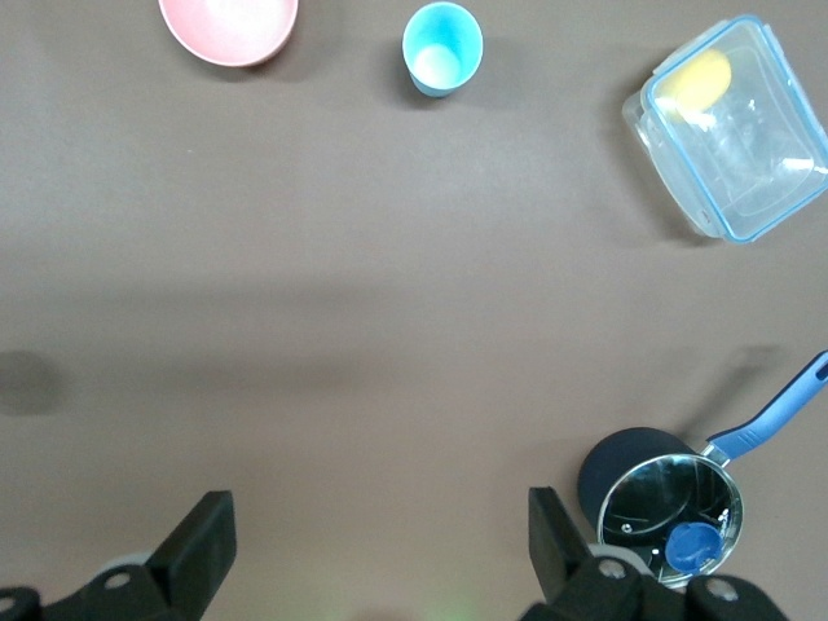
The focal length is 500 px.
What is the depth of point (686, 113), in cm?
52.2
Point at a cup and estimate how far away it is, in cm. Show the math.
Location: (441, 38)
Opposite edges: (406, 65), (479, 28)
Size in pixels = √((479 - 406)² + (65 - 28)²) = 82 px
Real size ≈ 8.2 cm
Distance from the camera = focal length × real size / size in pixels = 500 × 8.2 / 82 = 50.0 cm
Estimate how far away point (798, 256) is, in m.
0.603
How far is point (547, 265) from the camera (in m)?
0.596
